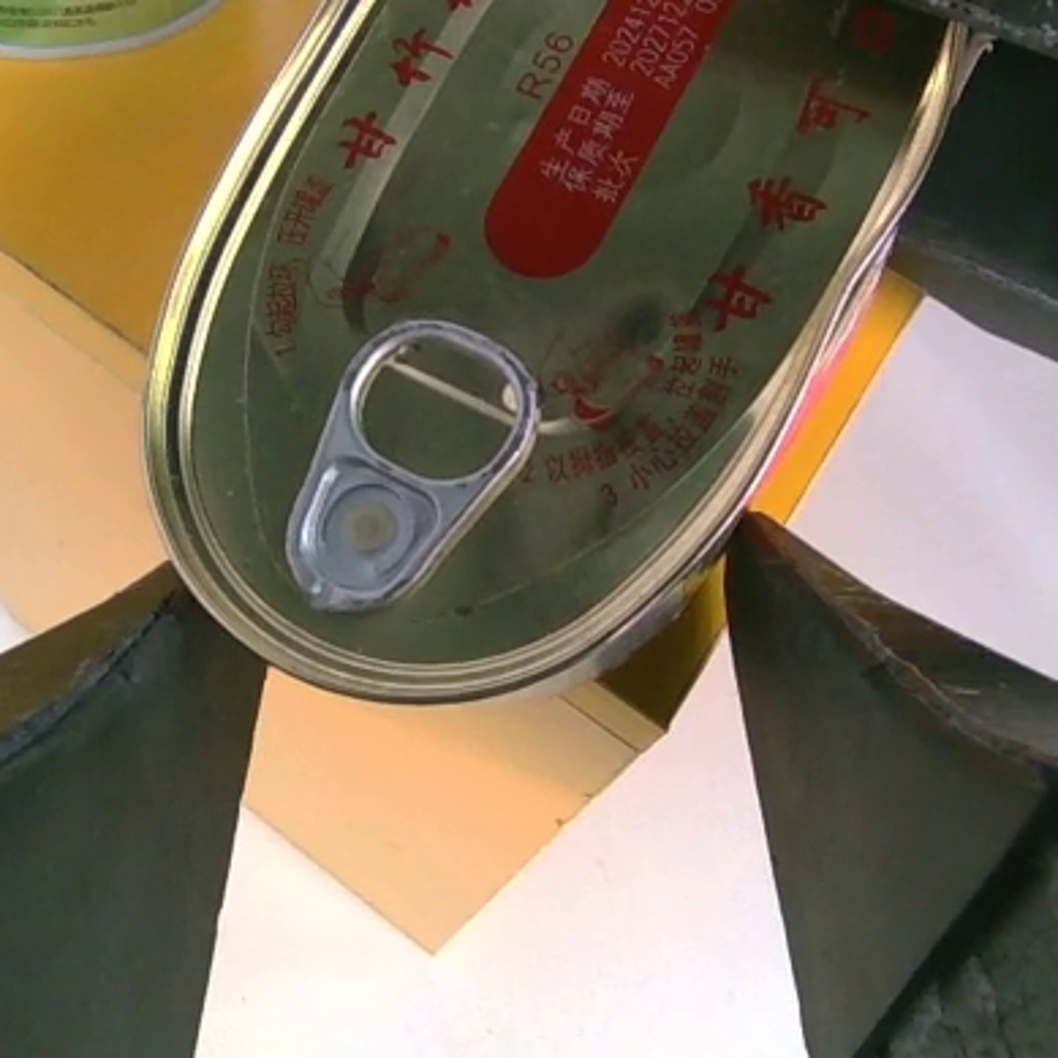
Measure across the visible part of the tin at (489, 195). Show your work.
True span ≈ 6.8 cm
Opposite edges: (280, 75), (811, 380)
Apparent span = √((811 - 280)² + (380 - 75)²) = 612 px
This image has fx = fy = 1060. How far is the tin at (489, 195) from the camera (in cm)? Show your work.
Depth = focal length × true span / apparent span = 1060 × 6.8 / 612 = 11.8 cm
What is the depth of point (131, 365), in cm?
16.7
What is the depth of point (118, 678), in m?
0.09
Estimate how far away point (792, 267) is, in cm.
11.7
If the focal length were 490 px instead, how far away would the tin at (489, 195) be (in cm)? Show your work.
Depth = focal length × true span / apparent span = 490 × 6.8 / 612 = 5.4 cm
